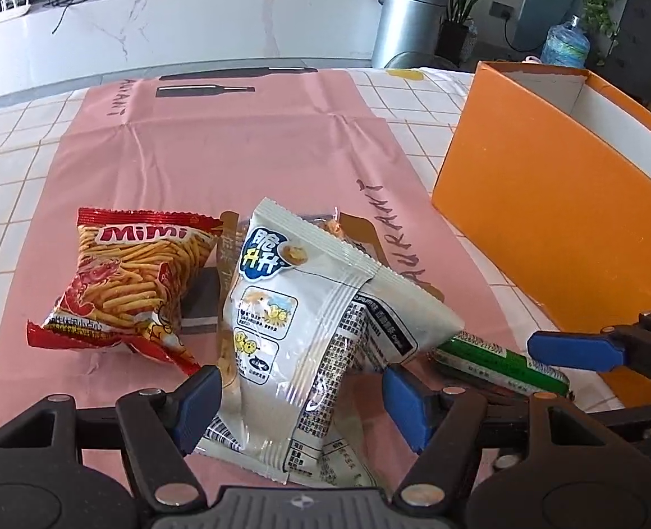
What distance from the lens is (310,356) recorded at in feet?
0.457

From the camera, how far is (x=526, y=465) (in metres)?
0.063

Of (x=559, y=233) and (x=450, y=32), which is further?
(x=450, y=32)

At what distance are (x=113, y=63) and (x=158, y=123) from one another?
4.268ft

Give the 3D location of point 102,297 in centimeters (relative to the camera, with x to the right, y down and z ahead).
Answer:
(-9.0, 1.3, 15.2)

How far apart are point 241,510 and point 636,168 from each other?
0.724 ft

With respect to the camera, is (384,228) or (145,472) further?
(384,228)

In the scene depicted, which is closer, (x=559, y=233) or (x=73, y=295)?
(x=73, y=295)

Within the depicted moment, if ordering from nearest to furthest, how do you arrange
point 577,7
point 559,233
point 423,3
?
point 559,233, point 423,3, point 577,7

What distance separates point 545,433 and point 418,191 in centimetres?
25.0

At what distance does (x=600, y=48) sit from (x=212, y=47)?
7.281ft

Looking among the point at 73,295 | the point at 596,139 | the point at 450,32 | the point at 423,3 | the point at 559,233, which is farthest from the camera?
the point at 450,32

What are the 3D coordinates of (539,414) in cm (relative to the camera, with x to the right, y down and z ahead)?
(4.9, 3.4, 8.2)

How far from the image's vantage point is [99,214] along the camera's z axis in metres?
0.201

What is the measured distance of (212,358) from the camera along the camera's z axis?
18.7cm

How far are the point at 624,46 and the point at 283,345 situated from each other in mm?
2934

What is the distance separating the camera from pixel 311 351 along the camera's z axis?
140 millimetres

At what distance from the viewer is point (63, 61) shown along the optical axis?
3.852ft

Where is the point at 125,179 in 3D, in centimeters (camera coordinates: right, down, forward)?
(-14.2, -6.1, 27.0)

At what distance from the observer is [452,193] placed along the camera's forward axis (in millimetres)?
278

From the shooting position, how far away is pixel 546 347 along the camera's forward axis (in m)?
0.196

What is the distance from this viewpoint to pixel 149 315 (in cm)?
15.7

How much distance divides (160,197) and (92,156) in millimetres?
85
